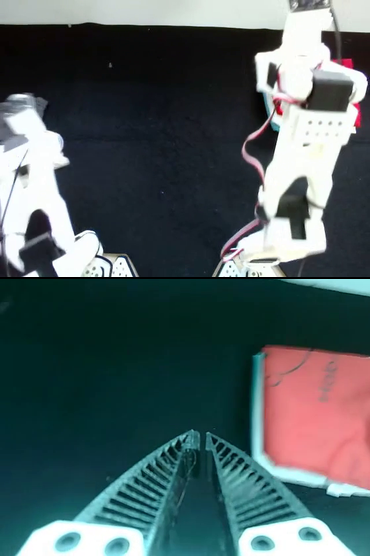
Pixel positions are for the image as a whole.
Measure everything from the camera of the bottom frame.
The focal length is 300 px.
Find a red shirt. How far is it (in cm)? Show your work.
Position in the image: (344, 405)
Edges: (326, 488), (339, 353)
Apparent size = √((339 - 326)² + (488 - 353)²) = 136 px
Physical size ≈ 15.4 cm
Distance = focal length × physical size / apparent size = 300 × 15.4 / 136 = 34.0 cm
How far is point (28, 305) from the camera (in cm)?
40.5
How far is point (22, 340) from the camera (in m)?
0.387
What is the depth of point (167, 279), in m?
0.434
